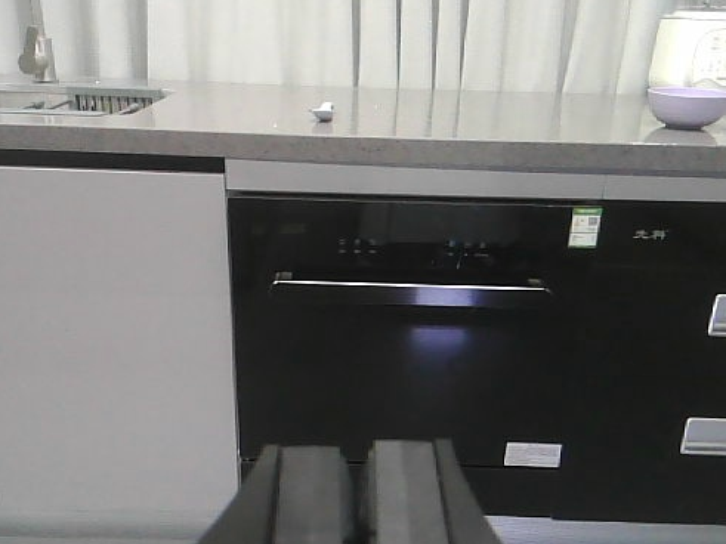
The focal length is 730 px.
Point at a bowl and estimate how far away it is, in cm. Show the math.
Pixel: (689, 107)
Endpoints: (690, 87), (690, 129)
Apparent size = 129 - 87 = 42 px
Real size ≈ 6.7 cm
Distance from the camera = focal length × real size / apparent size = 730 × 6.7 / 42 = 116.5 cm
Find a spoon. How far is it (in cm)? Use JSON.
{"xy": [323, 113], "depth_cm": 120.5}
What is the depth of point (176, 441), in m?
1.33
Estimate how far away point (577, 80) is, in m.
1.65
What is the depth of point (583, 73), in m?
1.65
